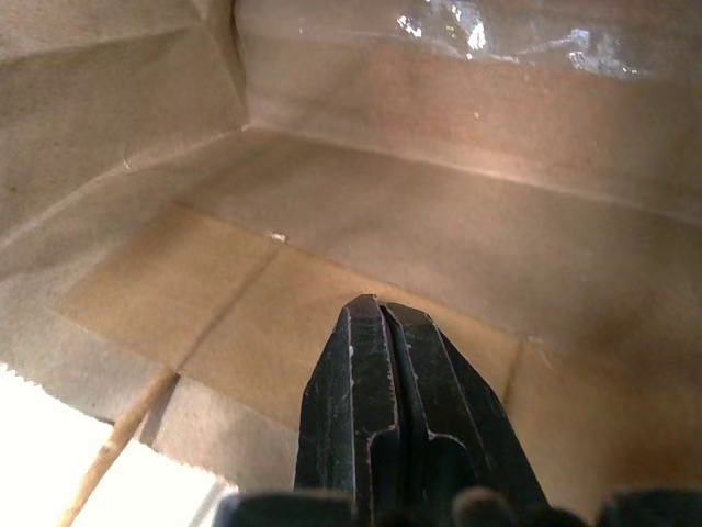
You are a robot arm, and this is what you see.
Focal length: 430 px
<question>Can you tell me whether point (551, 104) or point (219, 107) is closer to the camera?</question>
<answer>Point (551, 104) is closer.</answer>
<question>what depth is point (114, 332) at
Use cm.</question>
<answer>Maybe 11.6 cm.</answer>
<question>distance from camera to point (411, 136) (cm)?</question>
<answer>About 17.5 cm from the camera.</answer>
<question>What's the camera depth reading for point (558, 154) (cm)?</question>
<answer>Maybe 15.1 cm.</answer>
